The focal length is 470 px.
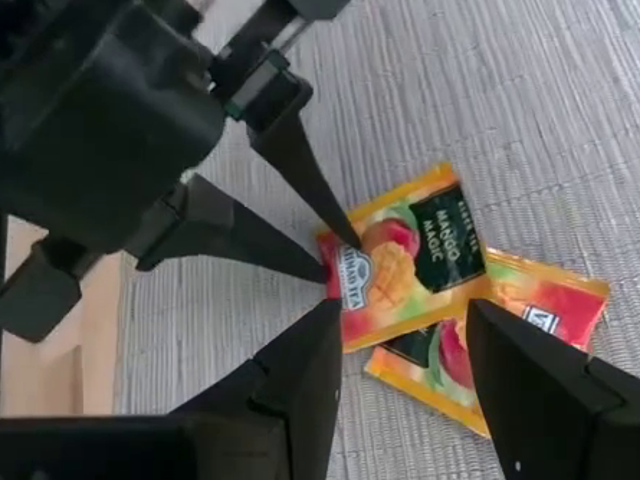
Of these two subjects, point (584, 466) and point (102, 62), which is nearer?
point (584, 466)

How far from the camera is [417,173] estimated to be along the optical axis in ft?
0.699

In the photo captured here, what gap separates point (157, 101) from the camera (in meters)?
0.121

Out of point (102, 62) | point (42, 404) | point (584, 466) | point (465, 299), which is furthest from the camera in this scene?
point (42, 404)

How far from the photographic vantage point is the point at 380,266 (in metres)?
0.204

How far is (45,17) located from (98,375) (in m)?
0.230

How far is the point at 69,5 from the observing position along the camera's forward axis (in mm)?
130

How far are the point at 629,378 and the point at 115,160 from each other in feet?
0.409

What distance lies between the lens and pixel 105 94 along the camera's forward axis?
117 mm

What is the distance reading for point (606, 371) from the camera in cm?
6.5

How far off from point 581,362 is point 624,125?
0.140 m

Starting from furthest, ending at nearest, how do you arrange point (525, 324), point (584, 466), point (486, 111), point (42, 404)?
1. point (42, 404)
2. point (486, 111)
3. point (525, 324)
4. point (584, 466)

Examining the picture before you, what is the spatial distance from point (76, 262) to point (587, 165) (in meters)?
0.194

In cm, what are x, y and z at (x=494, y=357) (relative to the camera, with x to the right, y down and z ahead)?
(3.3, 2.2, 8.4)

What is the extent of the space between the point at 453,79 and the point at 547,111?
49mm

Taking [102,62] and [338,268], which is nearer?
[102,62]

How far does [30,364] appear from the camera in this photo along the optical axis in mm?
345

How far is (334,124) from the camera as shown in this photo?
0.824 feet

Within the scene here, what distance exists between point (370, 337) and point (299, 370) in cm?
13.1

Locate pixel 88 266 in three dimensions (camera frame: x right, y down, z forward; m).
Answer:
(-0.084, 0.010, 0.180)

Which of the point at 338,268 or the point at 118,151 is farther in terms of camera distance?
the point at 338,268

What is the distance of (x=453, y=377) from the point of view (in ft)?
0.573

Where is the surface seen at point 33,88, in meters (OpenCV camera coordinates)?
(-0.070, -0.037, 0.121)
